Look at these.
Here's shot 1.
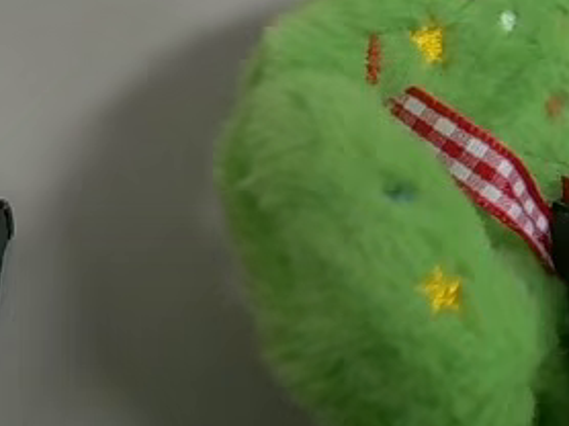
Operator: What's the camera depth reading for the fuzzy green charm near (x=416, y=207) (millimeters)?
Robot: approximately 85 mm
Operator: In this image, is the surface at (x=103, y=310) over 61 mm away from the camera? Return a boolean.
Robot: true
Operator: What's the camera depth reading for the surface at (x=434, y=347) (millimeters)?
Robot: approximately 81 mm
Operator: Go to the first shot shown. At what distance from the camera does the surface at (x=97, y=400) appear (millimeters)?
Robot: approximately 97 mm
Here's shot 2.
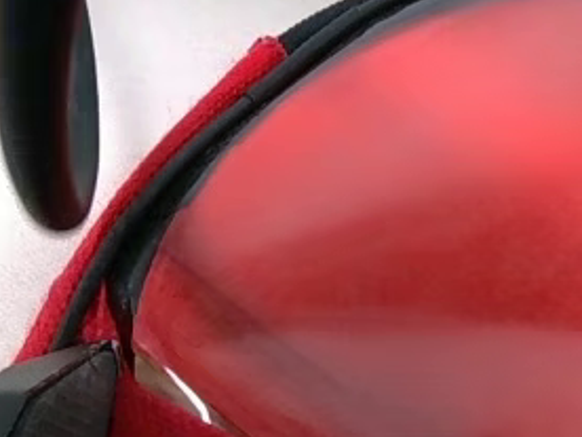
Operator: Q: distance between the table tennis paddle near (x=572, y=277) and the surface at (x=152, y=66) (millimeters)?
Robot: approximately 84 mm
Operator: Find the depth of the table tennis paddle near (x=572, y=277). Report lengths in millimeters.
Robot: approximately 110 mm
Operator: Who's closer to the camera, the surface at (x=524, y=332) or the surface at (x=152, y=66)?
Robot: the surface at (x=524, y=332)
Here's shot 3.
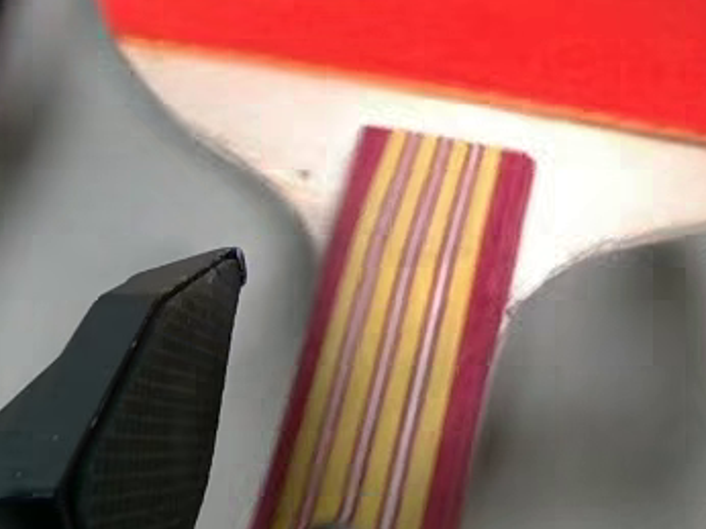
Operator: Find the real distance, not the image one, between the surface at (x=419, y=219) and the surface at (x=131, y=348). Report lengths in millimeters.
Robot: approximately 48 mm
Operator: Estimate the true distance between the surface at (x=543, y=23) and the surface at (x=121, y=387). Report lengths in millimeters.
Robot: approximately 86 mm
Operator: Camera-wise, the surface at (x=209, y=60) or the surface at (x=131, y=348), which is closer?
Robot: the surface at (x=131, y=348)
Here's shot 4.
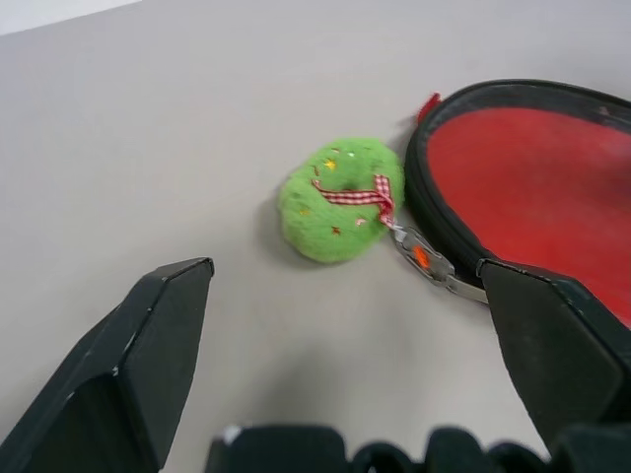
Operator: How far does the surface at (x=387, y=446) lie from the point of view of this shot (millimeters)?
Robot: approximately 60 mm
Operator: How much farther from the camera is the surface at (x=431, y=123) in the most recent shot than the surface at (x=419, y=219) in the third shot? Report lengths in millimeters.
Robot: 114 mm
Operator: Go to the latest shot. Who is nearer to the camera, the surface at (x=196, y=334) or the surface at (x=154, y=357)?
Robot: the surface at (x=154, y=357)
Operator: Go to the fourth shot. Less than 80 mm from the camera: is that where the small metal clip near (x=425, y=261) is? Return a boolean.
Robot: false
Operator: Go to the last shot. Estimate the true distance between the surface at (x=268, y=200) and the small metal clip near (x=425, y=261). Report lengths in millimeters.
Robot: approximately 85 mm
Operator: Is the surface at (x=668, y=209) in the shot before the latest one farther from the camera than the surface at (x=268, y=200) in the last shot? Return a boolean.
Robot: false
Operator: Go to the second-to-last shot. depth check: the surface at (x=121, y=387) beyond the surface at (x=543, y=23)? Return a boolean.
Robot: false
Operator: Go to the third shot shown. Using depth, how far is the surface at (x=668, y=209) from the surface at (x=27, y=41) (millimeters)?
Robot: approximately 118 mm
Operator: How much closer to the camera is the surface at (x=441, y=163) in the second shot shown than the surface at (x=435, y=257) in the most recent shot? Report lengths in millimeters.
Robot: 57 mm
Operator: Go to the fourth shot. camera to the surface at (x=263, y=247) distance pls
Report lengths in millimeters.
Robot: approximately 184 mm
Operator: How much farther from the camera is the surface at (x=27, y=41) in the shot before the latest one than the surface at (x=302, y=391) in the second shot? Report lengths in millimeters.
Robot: 54 mm
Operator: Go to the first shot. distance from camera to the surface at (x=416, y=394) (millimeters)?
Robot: approximately 81 mm
